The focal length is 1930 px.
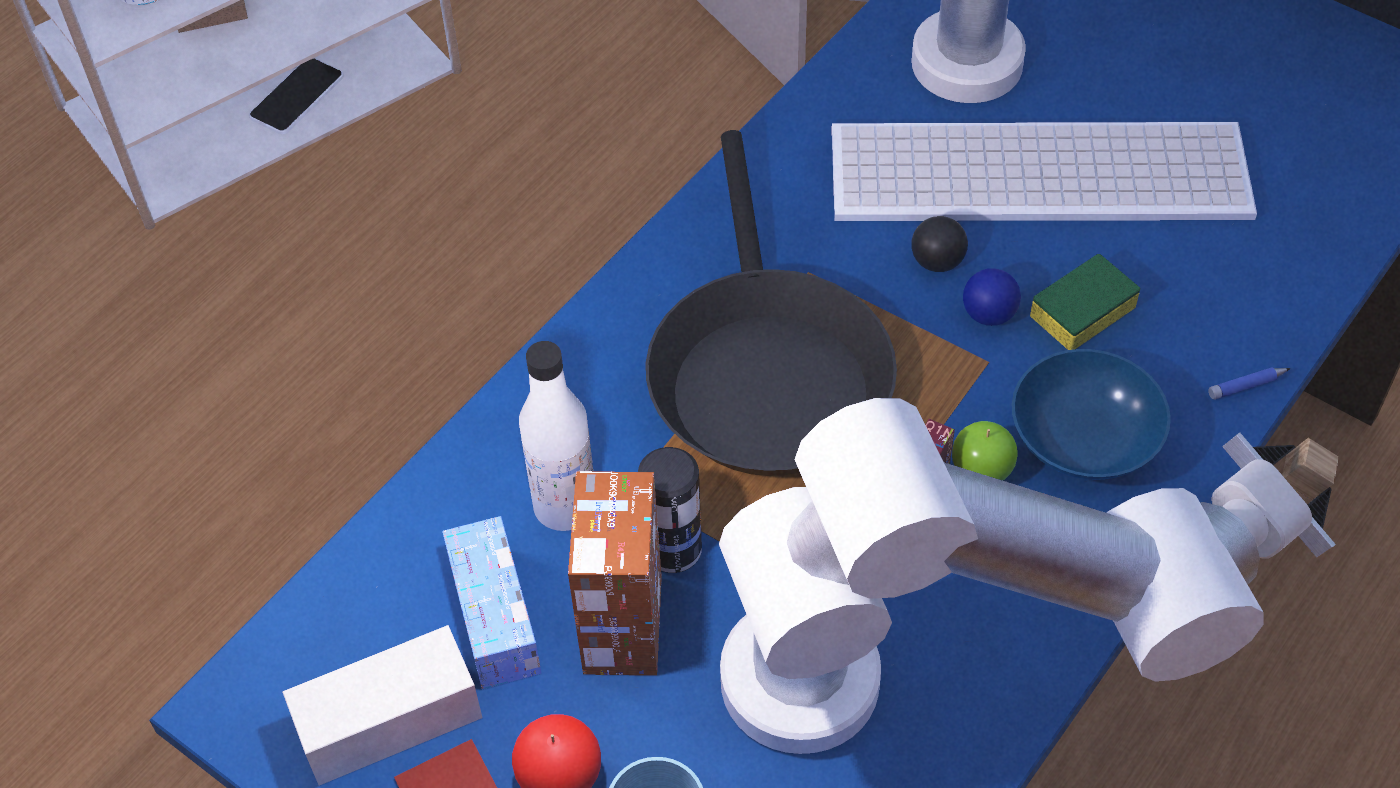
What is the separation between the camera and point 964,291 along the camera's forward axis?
75.14 inches

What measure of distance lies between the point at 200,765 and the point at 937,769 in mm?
639

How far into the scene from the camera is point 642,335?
192.9 centimetres

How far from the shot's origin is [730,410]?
6.125ft

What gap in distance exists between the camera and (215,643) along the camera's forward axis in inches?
97.34

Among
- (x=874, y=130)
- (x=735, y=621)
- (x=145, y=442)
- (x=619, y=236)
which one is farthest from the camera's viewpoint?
(x=619, y=236)

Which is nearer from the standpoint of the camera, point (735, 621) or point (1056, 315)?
point (735, 621)

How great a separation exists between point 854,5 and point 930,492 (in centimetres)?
184.2

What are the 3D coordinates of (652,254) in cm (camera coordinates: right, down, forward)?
(-4.9, -14.4, 199.1)

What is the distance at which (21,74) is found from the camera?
121.58 inches

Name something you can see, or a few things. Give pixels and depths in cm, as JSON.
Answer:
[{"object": "ball", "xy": [991, 297], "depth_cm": 188.4}]

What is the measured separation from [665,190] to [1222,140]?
3.473 feet

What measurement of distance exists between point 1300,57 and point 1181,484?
60.1 cm

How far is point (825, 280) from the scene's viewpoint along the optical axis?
6.255 feet

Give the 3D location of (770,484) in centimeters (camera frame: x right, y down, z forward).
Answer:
(6.6, 8.5, 182.0)

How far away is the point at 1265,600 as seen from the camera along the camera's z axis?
8.123 feet

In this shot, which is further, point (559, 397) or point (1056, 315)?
point (1056, 315)

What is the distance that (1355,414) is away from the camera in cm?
263.5
